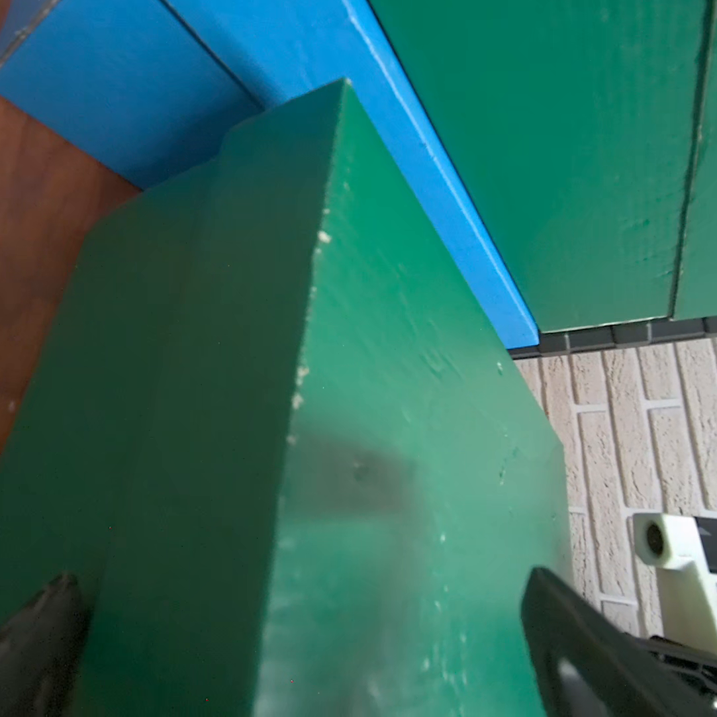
**How far does the blue shoebox @ (163, 47) sit to either side of the jaws? Use millimetres.**
41 to the left

**Please report the distance between the lens and the blue shoebox @ (163, 47). Use millimetres.**
127

